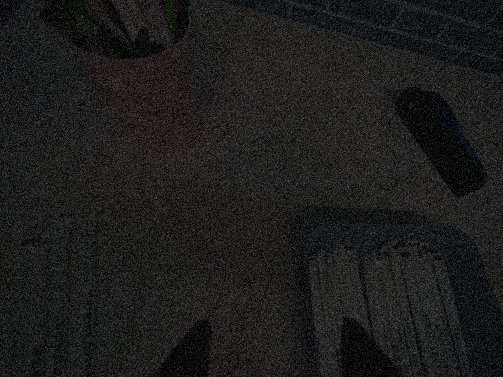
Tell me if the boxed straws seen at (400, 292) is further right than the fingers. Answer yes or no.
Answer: yes
